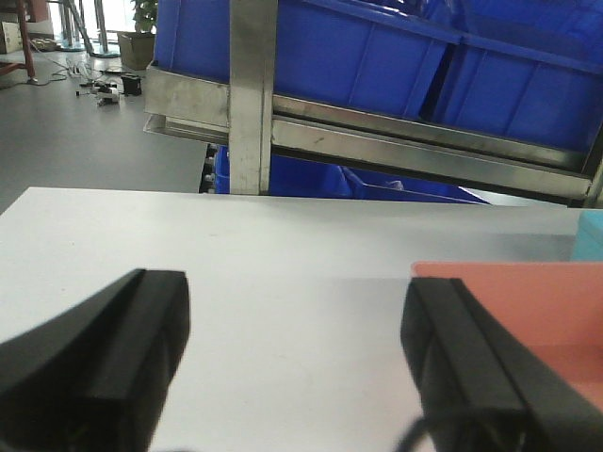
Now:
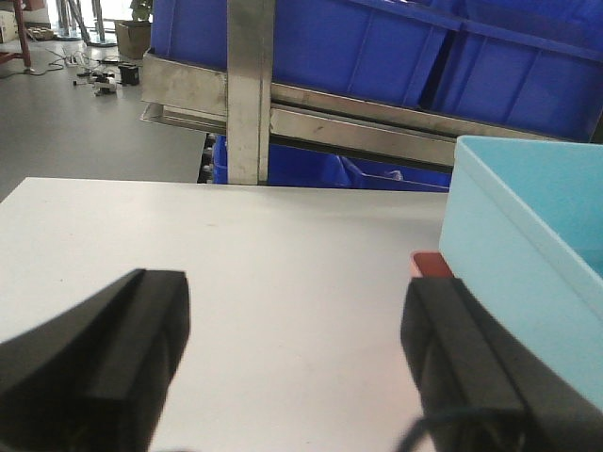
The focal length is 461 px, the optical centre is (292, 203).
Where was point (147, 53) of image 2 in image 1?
[150, 65]
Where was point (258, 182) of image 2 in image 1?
[259, 192]
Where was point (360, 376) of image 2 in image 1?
[361, 387]
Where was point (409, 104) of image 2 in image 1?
[410, 116]
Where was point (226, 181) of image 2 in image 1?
[228, 191]
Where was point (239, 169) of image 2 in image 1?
[241, 180]
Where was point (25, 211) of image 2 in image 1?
[28, 220]
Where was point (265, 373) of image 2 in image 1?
[265, 383]
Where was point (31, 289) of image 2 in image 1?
[33, 298]
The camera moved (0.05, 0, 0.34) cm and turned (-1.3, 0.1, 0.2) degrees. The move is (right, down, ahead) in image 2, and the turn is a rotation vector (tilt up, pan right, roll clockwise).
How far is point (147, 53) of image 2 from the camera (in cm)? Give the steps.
Same point in image 1: (150, 65)
Lens distortion: small
With the camera's turn undone = (150, 65) rotated by (1.3, -0.1, -0.2) degrees = (148, 54)
Shift in x = 148 − 147 = 1 px, too small to triangulate
Estimated depth ≈ 66.9 cm
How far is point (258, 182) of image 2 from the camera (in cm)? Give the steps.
Same point in image 1: (259, 192)
Lens distortion: small
With the camera's turn undone = (259, 192) rotated by (1.3, -0.1, -0.2) degrees = (258, 182)
Shift in x = 258 − 258 = 0 px, too small to triangulate
Estimated depth ≈ 70.2 cm
